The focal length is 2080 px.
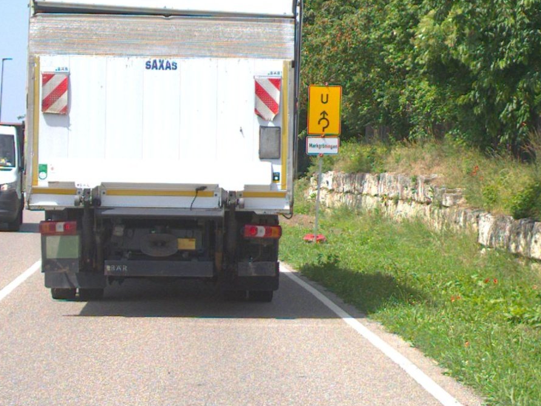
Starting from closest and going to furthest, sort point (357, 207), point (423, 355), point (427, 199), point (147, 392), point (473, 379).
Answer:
point (147, 392) → point (473, 379) → point (423, 355) → point (427, 199) → point (357, 207)

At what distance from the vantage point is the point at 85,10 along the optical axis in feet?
65.2

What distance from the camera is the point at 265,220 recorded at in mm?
21589

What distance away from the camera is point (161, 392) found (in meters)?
13.6

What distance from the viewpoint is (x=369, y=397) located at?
1346 centimetres

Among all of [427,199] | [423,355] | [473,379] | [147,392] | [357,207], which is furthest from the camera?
[357,207]

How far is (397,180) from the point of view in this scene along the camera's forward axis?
4834 cm

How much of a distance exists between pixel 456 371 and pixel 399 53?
2796 cm

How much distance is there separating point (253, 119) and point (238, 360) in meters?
3.80

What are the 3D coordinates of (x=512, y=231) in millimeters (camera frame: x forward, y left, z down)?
(32355, -3770, 437)

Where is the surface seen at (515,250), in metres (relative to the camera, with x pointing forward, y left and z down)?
(31.01, -3.66, 0.70)

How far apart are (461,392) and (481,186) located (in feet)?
81.7

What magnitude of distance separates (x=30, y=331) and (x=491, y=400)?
5925 millimetres

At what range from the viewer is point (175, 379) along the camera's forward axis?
14535mm

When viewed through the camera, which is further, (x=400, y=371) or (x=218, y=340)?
(x=218, y=340)

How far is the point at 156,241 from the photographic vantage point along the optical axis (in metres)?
19.5

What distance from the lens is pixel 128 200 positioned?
19.3 meters

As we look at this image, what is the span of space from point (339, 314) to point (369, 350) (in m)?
4.23

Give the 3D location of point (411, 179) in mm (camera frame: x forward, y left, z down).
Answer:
(45631, -3104, -497)

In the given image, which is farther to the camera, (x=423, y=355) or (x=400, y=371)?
(x=423, y=355)

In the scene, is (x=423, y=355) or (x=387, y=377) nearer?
(x=387, y=377)

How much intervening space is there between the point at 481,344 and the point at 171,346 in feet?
8.38

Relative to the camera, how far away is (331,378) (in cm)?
1471
